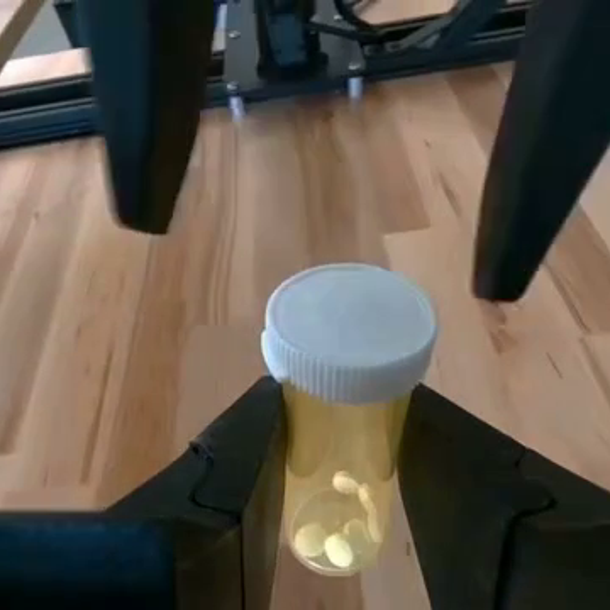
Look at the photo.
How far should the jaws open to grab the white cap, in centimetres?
about 2.7 cm

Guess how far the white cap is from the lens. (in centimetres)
about 8.6 cm

